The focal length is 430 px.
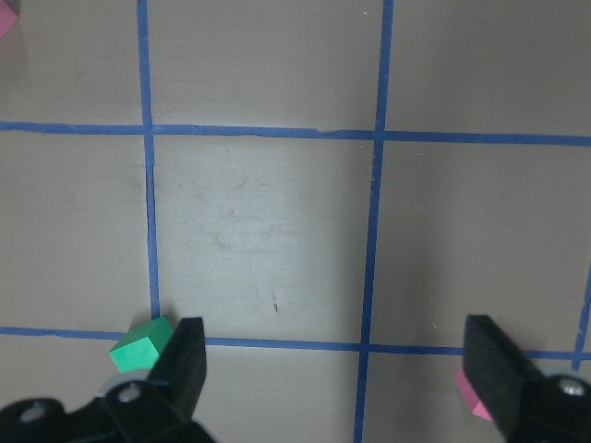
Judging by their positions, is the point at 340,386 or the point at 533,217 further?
the point at 340,386

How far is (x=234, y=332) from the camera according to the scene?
18.94 inches

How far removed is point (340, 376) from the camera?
0.485 metres

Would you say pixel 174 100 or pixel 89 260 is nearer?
pixel 174 100

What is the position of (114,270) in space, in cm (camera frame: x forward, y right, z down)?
(47.4, -20.6, 5.6)

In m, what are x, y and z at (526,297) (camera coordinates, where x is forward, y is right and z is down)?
(0.462, 0.246, 0.084)

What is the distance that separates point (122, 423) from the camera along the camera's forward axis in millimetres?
89

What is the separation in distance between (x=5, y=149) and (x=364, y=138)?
15.09 inches

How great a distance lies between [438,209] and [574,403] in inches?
14.55

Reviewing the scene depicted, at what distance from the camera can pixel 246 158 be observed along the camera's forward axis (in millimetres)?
449

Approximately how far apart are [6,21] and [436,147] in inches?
17.89

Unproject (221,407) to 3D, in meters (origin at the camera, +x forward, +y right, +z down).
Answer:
(0.498, -0.091, 0.218)

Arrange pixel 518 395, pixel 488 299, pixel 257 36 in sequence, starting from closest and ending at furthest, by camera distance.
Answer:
pixel 518 395, pixel 257 36, pixel 488 299

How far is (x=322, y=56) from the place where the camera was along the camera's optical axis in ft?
1.415

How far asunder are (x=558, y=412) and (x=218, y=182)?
396 millimetres

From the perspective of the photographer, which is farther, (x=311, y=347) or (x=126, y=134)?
(x=311, y=347)

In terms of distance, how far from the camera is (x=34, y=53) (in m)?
0.439

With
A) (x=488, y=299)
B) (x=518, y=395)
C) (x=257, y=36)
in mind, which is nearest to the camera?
(x=518, y=395)

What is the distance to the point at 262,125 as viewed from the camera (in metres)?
0.444

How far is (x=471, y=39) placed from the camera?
1.396 feet

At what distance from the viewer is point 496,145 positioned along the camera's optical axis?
0.440 m

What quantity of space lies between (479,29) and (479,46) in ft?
0.055

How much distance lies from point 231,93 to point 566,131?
346 mm
